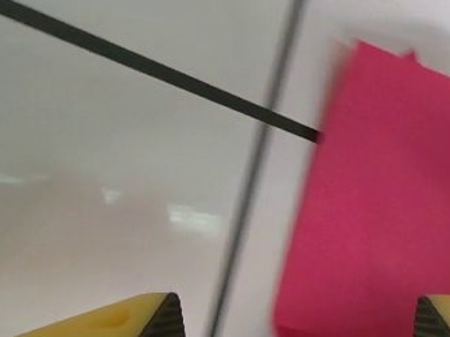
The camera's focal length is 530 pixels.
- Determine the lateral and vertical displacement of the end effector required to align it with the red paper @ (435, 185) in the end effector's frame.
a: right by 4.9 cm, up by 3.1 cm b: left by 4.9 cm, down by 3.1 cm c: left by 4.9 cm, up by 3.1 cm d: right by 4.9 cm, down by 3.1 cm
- d: right by 4.9 cm, down by 3.1 cm
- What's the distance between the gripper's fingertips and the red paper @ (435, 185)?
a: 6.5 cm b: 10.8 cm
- b: 10.8 cm
